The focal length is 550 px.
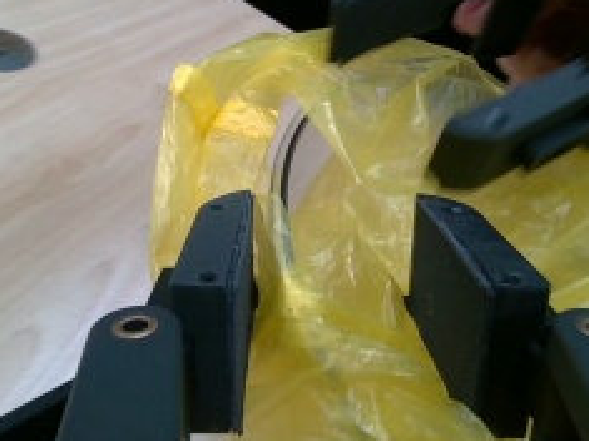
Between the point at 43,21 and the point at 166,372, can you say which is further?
the point at 43,21

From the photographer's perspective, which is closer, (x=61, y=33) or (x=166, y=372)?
(x=166, y=372)

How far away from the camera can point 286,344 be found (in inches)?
3.87

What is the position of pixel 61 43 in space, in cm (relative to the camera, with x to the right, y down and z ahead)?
(-16.3, -12.3, 37.3)

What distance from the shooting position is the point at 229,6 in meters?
0.505

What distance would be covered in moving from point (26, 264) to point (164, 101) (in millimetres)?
163

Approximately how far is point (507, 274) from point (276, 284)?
0.040m

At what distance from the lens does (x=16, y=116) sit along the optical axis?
0.312 meters

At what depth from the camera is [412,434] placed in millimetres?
94

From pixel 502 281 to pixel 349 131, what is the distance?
0.295ft

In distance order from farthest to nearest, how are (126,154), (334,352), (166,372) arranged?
(126,154) > (334,352) > (166,372)

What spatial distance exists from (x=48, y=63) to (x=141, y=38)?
84mm

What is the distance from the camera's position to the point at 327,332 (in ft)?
0.320

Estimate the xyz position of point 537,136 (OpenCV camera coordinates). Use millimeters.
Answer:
(61, -21, 136)

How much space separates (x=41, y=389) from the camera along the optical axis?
21.5cm

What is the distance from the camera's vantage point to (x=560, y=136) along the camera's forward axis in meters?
0.137

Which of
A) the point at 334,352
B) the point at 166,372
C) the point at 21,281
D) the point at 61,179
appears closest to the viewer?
the point at 166,372

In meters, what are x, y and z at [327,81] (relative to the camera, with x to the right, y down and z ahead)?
(0.010, -0.041, 0.160)

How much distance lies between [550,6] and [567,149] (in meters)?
0.072

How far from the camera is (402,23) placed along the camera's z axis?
15.6 cm

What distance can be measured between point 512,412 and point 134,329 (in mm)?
54

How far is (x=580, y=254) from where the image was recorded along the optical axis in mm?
140

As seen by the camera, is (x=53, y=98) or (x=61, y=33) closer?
(x=53, y=98)
